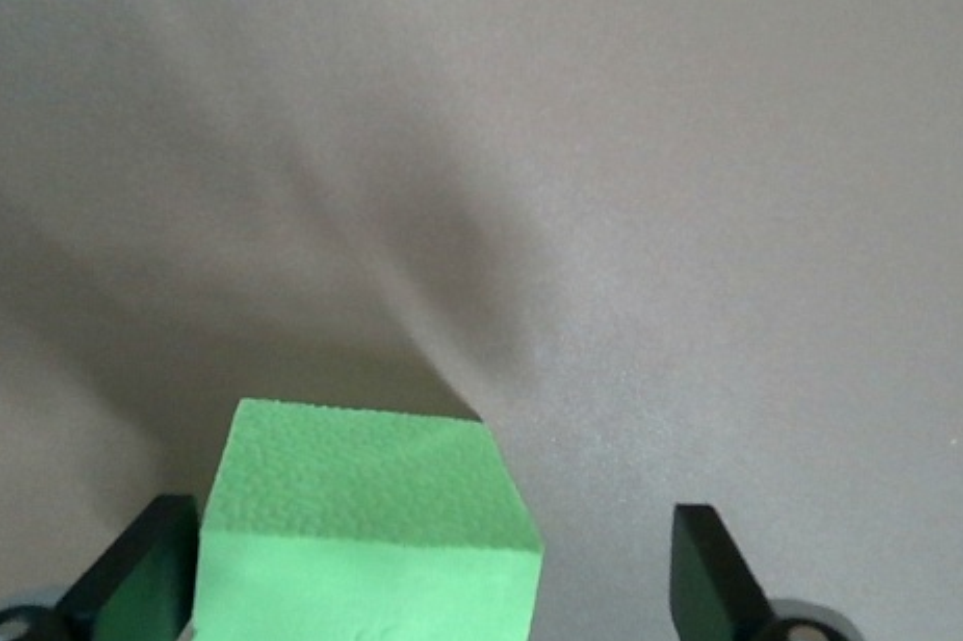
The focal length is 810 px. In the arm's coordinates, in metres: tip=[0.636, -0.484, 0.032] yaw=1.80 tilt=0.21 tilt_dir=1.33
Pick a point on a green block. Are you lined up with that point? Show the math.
Green block: pixel (371, 552)
Where the gripper would land: (436, 545)
Offset right in the picture ≈ -0.014 m
Offset up in the picture ≈ 0.016 m
Picture right, in the arm's axes = (cos(yaw), sin(yaw)) = (cos(1.80), sin(1.80)) = (-0.227, 0.974)
Picture up, in the arm's axes = (-sin(yaw), cos(yaw)) = (-0.974, -0.227)
Move = offset right * picture right + offset up * picture up = -0.014 * (-0.227, 0.974) + 0.016 * (-0.974, -0.227) = (-0.012, -0.017) m
Goal = tip + move = (0.636, -0.484) + (-0.012, -0.017) = (0.624, -0.501) m
Distance to move = sqrt((-0.012)^2 + (-0.017)^2) = 0.021 m
Lined up (within 0.02 m)? 0.021 >= 0.02, so no
